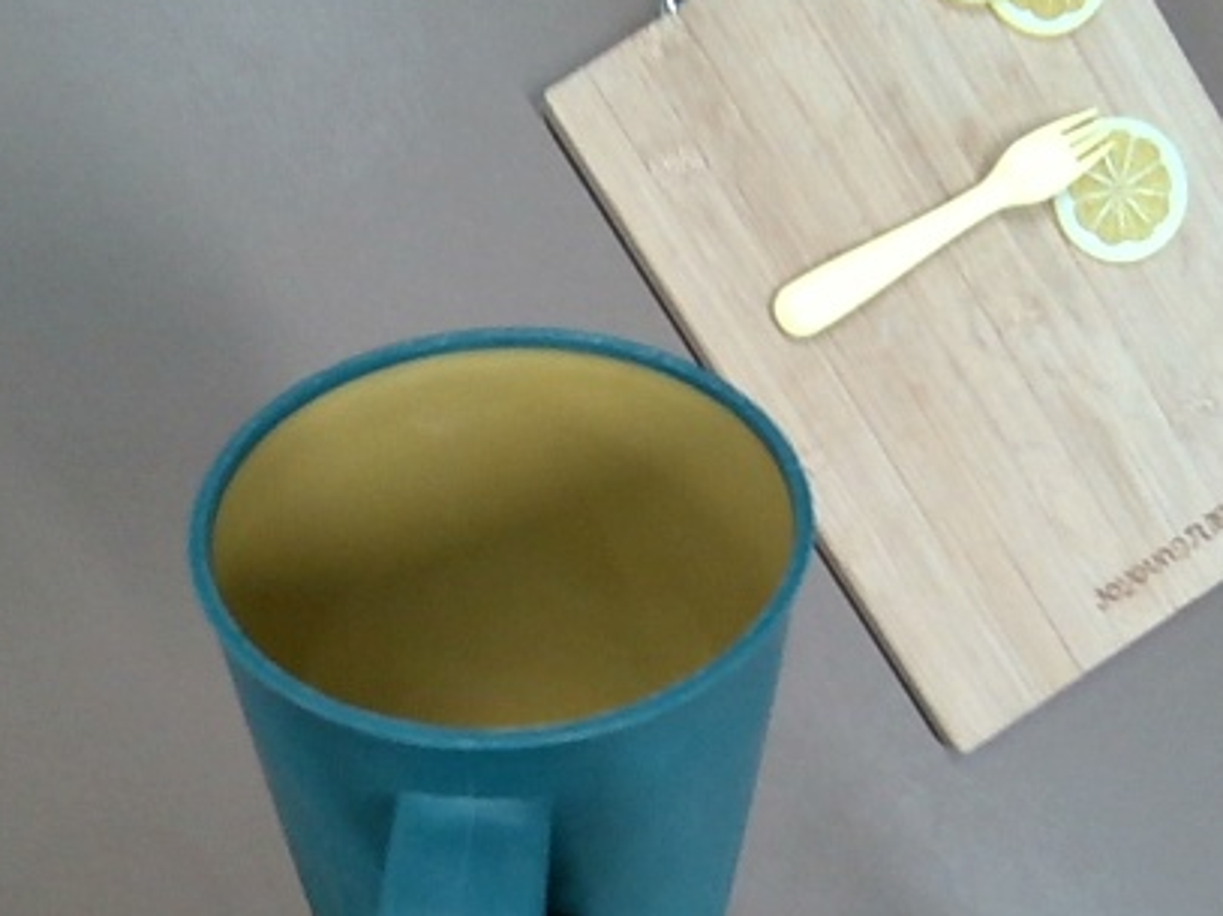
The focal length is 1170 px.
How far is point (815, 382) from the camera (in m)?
0.484
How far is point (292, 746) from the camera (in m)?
0.139
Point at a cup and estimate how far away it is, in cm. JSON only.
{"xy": [503, 557], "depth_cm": 20.5}
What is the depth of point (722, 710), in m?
0.137
